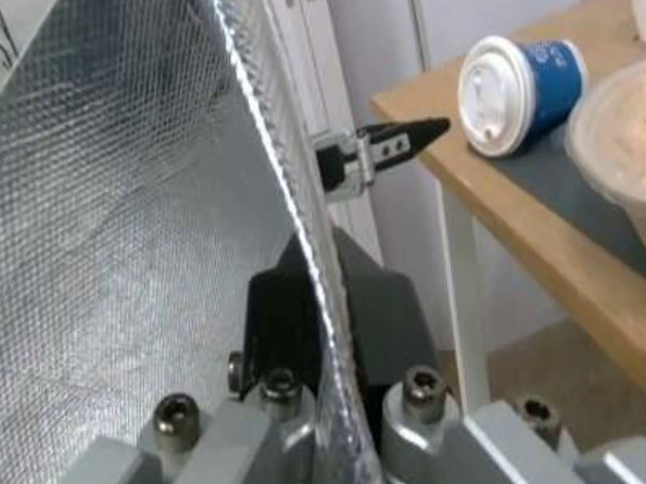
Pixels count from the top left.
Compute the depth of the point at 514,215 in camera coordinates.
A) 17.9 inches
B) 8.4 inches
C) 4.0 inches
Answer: A)
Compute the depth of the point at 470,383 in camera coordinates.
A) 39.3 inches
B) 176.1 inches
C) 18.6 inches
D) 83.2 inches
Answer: A)
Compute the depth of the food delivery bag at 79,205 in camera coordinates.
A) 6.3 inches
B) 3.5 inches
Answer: A)
